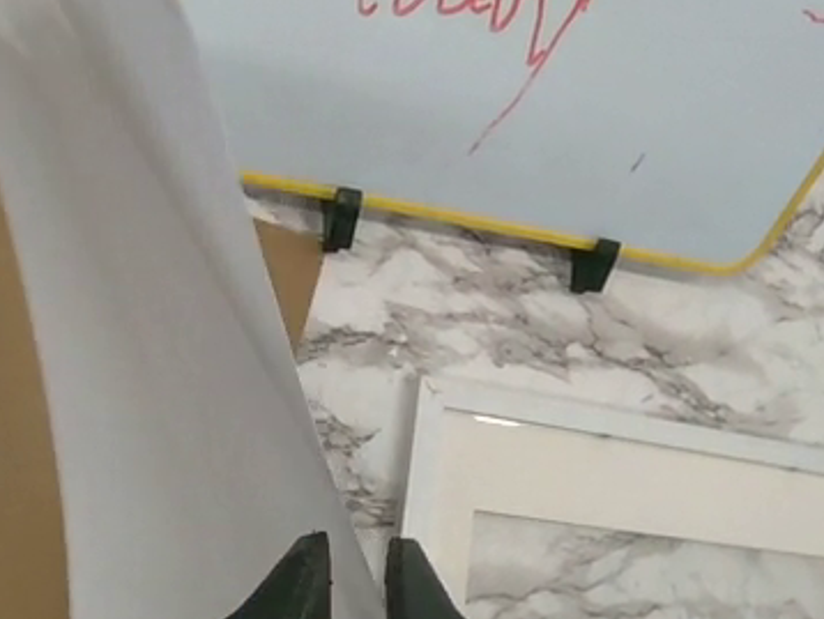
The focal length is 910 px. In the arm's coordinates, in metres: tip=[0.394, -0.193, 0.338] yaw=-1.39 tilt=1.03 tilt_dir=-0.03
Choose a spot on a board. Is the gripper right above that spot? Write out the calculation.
Board: at (629, 63)
Spot straight below the gripper: (181, 558)
Error right in the picture ~ 0.193 m
Error up in the picture ~ 0.234 m
Picture right, in the arm's axes = (cos(yaw), sin(yaw)) = (cos(-1.39), sin(-1.39)) = (0.180, -0.984)
Picture up, in the arm's axes = (-sin(yaw), cos(yaw)) = (0.984, 0.180)
Move = error right * picture right + error up * picture up = 0.193 * (0.180, -0.984) + 0.234 * (0.984, 0.180) = (0.265, -0.148) m
Goal = tip + move = (0.394, -0.193) + (0.265, -0.148) = (0.659, -0.341) m
Length of the move = sqrt(0.265**2 + (-0.148)**2) = 0.304 m
Lined up (within 0.02 m)? 0.304 >= 0.02, so no
